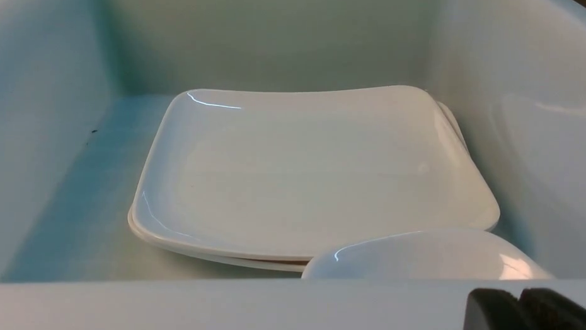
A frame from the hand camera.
Prompt: What's the distance to pixel column 499, row 171 from the camera position? Measure in cm.
Response: 42.8 centimeters

Prompt: Pixel column 358, row 138 nearer to the lens than pixel column 568, row 189?
Response: no

Prompt: Has pixel column 46, row 218 got more than 20 centimeters of space between it and the camera?
Response: yes

Prompt: Pixel column 408, row 143 and pixel column 235, row 28: which one is nearer to the camera?
Response: pixel column 408, row 143

Prompt: Please tell me the depth of pixel column 285, row 33 as seen from the camera. Measure in cm.
Response: 56.2 centimeters

Prompt: Pixel column 358, row 138 and pixel column 499, row 171: distance? Measure in cm.
Response: 12.2 centimeters

